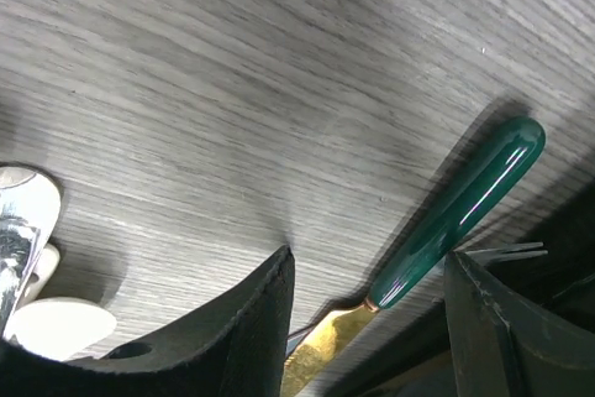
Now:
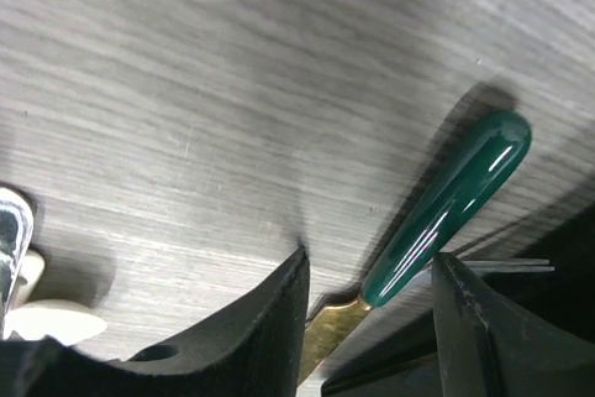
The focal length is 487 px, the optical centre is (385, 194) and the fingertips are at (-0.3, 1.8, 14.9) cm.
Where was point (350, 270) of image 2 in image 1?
[356, 267]
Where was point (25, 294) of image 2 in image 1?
[34, 293]
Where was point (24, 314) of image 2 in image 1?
[31, 312]
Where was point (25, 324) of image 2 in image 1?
[29, 324]
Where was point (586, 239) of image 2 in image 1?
[568, 230]
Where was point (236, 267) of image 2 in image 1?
[246, 264]
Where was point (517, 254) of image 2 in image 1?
[508, 248]
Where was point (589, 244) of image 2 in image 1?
[570, 234]
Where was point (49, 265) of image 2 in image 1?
[63, 261]
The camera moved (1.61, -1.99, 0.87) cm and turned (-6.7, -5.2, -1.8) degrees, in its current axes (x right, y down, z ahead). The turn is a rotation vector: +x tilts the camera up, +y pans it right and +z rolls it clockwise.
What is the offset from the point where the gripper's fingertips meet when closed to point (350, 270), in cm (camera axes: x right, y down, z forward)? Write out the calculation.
Match in image 1: (356, 267)
Lens distortion: small
With the camera's turn undone = (356, 267) rotated by (6.7, 5.2, 1.8) degrees = (399, 209)
Shift in y = 209 − 270 = -61 px
Pixels from centre = 209 − 194 = 15 px
Depth = (focal length × move down − pixels from centre × move ahead) ÷ shift = (487 × (-1.99) − 15 × 0.87) ÷ (-61) = (-969.13 − 13.05) ÷ (-61) = -982.18 ÷ (-61) = 16.1 cm
Right of the camera = (x − centre x) × depth ÷ focal length = (350 − 385) × 16.1 ÷ 487 = -1.2 cm
Down from the camera = (y − centre y) × depth ÷ focal length = (270 − 194) × 16.1 ÷ 487 = 2.5 cm
From the fingertips = (right, down, depth) − fingertips = (-1.2, 2.5, 16.1) − (-0.3, 1.8, 14.9) = (-0.9, 0.7, 1.2) cm
Would the fingertips close on that exact spot? maybe
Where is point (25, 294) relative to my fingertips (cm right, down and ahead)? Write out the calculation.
Match in image 1: (34, 293)
Lens distortion: small
With the camera's turn undone = (34, 293) rotated by (6.7, 5.2, 1.8) degrees = (100, 221)
Shift in x = 100 − 25 = 75 px
Pixels from centre = 100 − 385 = -285 px
Depth = (focal length × move right − pixels from centre × move ahead) ÷ shift = (487 × 1.61 − (-285) × 0.87) ÷ 75 = (784.07 − (-247.95)) ÷ 75 = 1032.02 ÷ 75 = 13.8 cm
Right of the camera ≈ -10.4 cm
Down from the camera ≈ 2.9 cm
From the fingertips = (right, down, depth) − fingertips = (-10.4, 2.9, 13.8) − (-0.3, 1.8, 14.9) = (-10.1, 1.1, -1.1) cm
Would the fingertips close on that exact spot? no
